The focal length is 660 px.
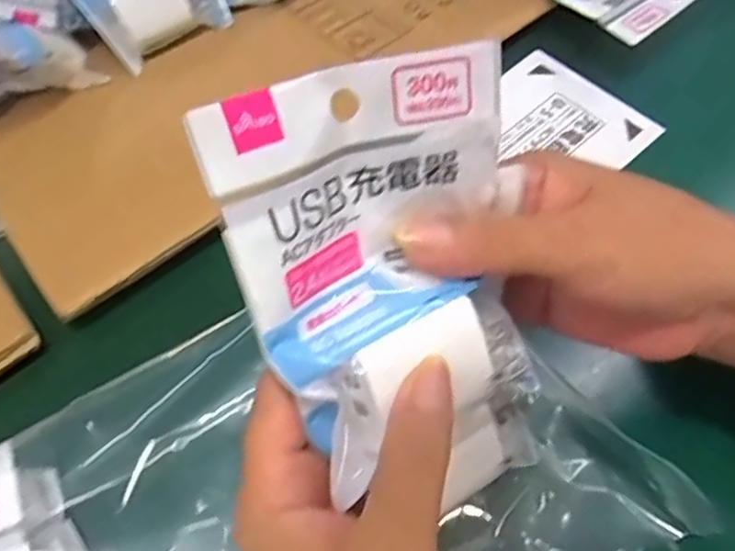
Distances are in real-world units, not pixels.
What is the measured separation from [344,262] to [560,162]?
0.281 feet

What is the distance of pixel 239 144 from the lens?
7.05 inches

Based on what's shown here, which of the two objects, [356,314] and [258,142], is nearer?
[258,142]

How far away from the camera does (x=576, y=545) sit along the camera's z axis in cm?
29.4

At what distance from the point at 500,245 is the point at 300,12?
1.073ft

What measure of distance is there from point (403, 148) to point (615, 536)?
0.205 metres

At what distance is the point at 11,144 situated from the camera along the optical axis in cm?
41.3

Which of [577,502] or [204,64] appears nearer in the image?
[577,502]

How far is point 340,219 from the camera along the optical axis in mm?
207

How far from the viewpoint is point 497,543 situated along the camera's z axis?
29.9 centimetres

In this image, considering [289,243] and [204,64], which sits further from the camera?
[204,64]

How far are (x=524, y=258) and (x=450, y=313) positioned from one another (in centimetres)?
3.0

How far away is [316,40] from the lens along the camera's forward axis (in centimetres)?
45.3

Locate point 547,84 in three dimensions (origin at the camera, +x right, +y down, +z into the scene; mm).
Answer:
(122, -130, 445)

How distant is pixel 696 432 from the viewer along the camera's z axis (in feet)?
1.045

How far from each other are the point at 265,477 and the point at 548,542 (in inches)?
6.24

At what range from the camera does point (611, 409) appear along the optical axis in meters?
0.330

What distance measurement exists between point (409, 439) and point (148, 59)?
368mm

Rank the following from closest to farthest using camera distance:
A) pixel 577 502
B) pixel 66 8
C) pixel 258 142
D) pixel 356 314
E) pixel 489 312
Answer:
pixel 258 142 → pixel 356 314 → pixel 489 312 → pixel 577 502 → pixel 66 8

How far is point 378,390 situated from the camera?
200 millimetres

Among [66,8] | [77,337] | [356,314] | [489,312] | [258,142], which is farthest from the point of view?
[66,8]

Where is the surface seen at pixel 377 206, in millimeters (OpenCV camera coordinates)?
(3, -23, 214)

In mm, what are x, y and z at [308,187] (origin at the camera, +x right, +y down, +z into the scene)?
(-18, -26, 194)
